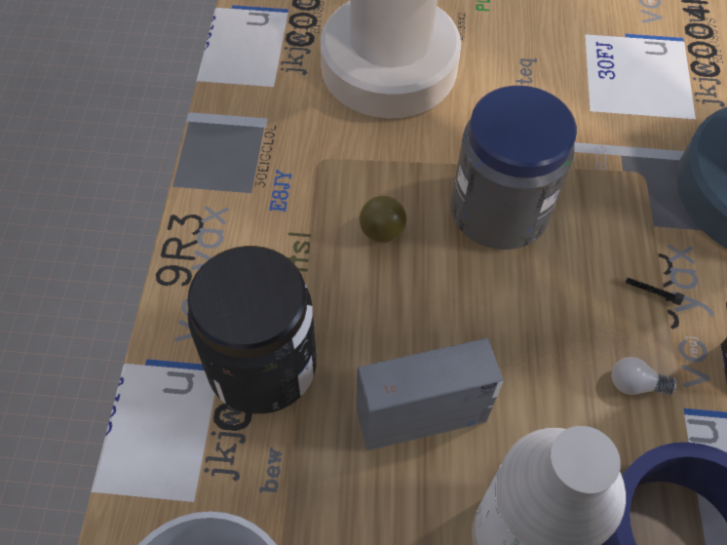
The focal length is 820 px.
How far is the jar at pixel x=512, y=166 to the bottle at pixel x=551, y=502, in centimetres?
=> ~21.4cm.
Using depth, how far is the ball at pixel x=382, y=218 from the spot at pixel x=570, y=535, in centimetres?
=> ~25.4cm.
does the jar at pixel x=512, y=166 sit further than 100cm away from the lens
=> No.
